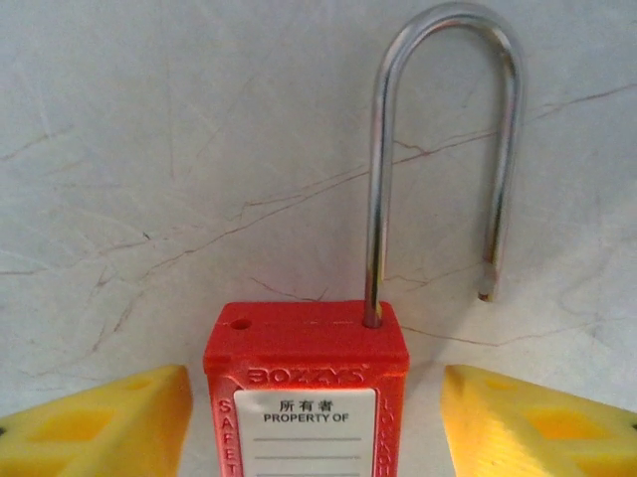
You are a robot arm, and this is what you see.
what's the real distance point x=201, y=389 to point x=541, y=106
Use metres. 0.100 m
From where this photo was taken, how far away is point x=541, y=106 (metres)? 0.075 m
Find the distance between point x=29, y=102 and the camera. Use metres. 0.075 m
Work out how far point x=361, y=370 is from the camera's viewpoint. Use metres. 0.073 m
Depth to point x=217, y=223, please. Use metres. 0.083 m
Point x=57, y=240 — depth (metres)? 0.085 m
Camera-to-point x=50, y=23 range (metres)? 0.070 m
